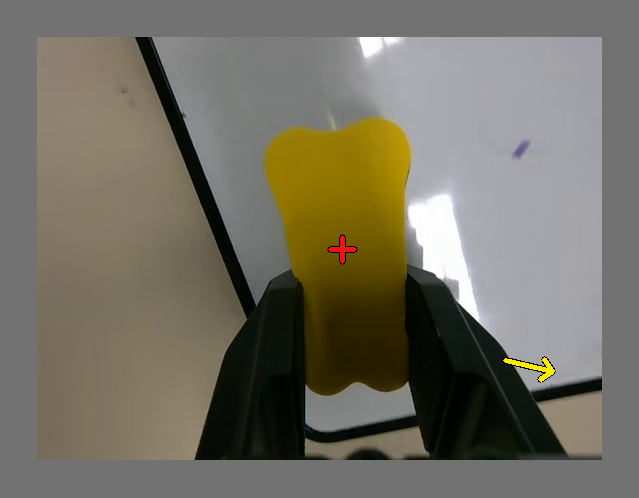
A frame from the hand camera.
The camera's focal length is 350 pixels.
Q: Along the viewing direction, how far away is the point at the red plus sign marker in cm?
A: about 8.0 cm
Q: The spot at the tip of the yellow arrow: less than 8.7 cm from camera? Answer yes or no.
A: no
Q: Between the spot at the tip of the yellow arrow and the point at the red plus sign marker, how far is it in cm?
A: about 8.7 cm
